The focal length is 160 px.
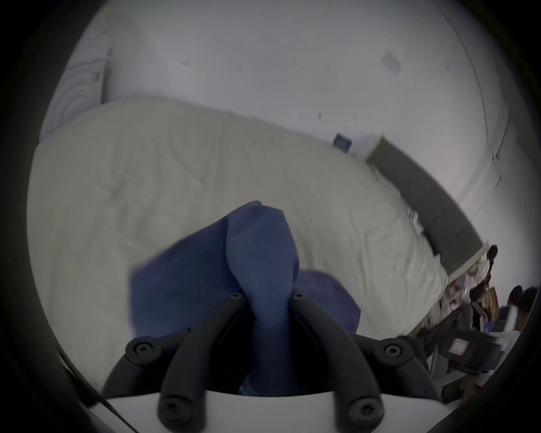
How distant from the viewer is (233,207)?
0.904 ft

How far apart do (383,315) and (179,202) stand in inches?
17.11

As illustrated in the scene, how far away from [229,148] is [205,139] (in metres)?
0.087

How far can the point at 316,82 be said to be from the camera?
2.628ft

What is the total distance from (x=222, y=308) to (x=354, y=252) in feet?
1.073

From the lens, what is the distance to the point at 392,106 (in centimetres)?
91.3

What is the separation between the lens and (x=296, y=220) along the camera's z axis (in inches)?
12.50

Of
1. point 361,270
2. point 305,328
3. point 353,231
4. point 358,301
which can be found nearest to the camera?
point 305,328

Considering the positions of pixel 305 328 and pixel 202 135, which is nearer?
pixel 305 328

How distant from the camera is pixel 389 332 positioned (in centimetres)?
20.1

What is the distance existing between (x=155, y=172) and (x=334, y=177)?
23.28 inches

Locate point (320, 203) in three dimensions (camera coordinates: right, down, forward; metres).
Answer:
(0.130, -0.035, 0.403)

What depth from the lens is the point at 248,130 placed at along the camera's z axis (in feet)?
2.130

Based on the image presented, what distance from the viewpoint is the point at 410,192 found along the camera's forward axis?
0.771 meters

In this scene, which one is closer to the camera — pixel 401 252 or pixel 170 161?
pixel 170 161

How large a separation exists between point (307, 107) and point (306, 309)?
120.5cm

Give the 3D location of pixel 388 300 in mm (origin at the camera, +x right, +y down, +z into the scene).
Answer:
(258, 183, 258)

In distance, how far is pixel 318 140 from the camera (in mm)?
1079

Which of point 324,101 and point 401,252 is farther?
point 324,101

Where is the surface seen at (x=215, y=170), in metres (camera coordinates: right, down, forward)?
(-0.122, -0.102, 0.332)

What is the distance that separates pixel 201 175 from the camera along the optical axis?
0.302 m

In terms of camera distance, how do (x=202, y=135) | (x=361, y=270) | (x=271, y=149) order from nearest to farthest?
(x=361, y=270) < (x=202, y=135) < (x=271, y=149)

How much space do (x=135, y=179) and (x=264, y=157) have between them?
0.357 metres
